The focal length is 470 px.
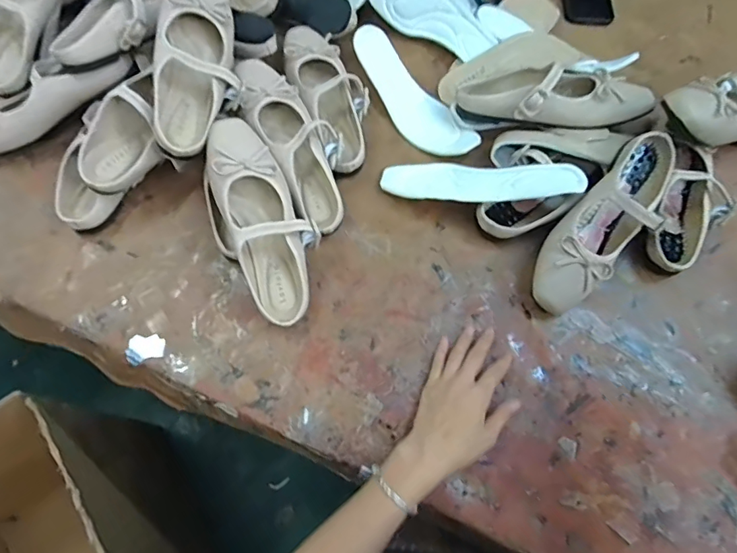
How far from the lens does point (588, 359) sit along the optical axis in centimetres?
54.7

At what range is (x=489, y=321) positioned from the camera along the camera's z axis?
0.56 meters

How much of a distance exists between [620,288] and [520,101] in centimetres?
26.6

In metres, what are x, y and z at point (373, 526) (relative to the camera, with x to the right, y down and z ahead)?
(0.004, 0.222, 0.415)

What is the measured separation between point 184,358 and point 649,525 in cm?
52.6

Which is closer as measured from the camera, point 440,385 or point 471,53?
point 440,385

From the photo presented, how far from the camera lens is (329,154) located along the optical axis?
585 millimetres

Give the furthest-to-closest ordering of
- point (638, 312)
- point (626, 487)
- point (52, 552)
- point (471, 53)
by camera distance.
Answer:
1. point (52, 552)
2. point (471, 53)
3. point (638, 312)
4. point (626, 487)

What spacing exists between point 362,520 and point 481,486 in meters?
0.14

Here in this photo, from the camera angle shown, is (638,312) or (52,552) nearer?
(638,312)

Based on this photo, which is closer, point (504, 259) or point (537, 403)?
point (537, 403)

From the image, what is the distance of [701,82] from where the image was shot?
0.57 metres

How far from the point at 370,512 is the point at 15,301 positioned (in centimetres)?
48.4

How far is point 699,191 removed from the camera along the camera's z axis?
1.951 ft

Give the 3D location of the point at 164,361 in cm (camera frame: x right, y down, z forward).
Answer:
(-23.4, 9.7, 52.9)

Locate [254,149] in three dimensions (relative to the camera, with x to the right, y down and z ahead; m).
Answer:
(-0.134, -0.149, 0.545)

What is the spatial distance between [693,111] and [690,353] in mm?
280

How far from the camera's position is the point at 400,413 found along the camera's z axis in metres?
0.52

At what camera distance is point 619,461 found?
510 mm

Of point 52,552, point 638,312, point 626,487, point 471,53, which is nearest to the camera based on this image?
point 626,487

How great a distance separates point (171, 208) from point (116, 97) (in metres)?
0.14

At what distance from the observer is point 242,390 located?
51.7 centimetres

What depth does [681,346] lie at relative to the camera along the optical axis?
0.57m
